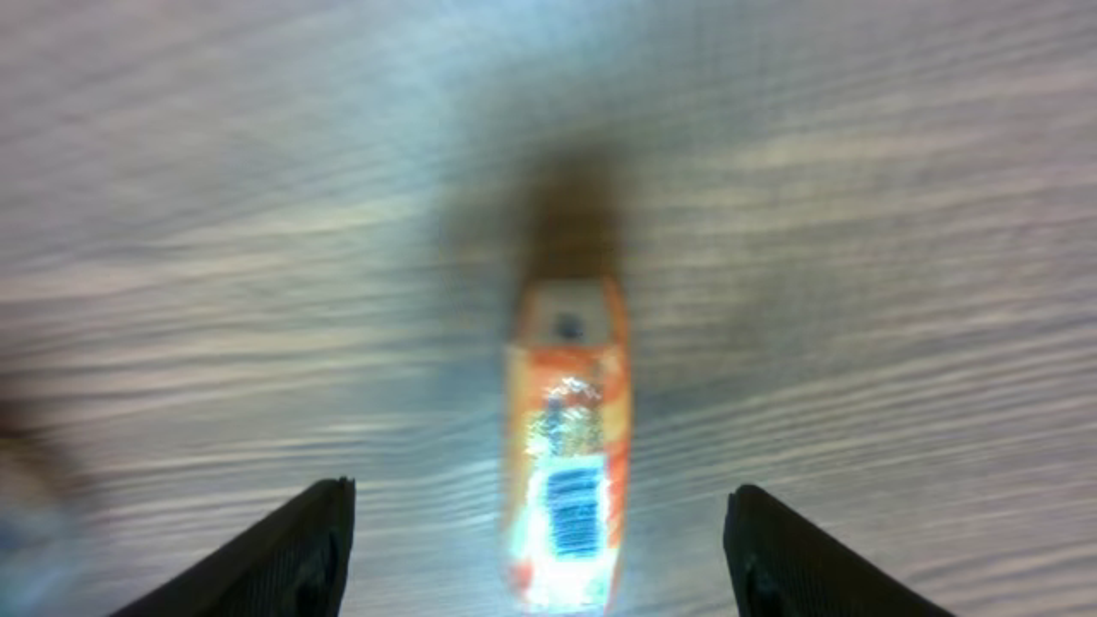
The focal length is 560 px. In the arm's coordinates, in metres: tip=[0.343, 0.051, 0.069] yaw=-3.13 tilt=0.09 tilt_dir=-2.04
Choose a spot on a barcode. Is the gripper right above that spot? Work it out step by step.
Barcode: at (573, 485)
Going straight down, the gripper lands at: (538, 429)
Offset right in the picture ≈ 0.008 m
Offset up in the picture ≈ -0.015 m
Picture right, in the arm's axes = (cos(yaw), sin(yaw)) = (cos(-3.13), sin(-3.13)) = (-1.000, -0.012)
Picture up, in the arm's axes = (-sin(yaw), cos(yaw)) = (0.012, -1.000)
Move = offset right * picture right + offset up * picture up = 0.008 * (-1.000, -0.012) + (-0.015) * (0.012, -1.000) = (-0.008, 0.015) m
New position = tip + move = (0.343, 0.051) + (-0.008, 0.015) = (0.335, 0.066) m
Distance to move = sqrt((-0.008)^2 + 0.015^2) = 0.017 m
Lined up (within 0.02 m)? 0.017 < 0.02, so yes
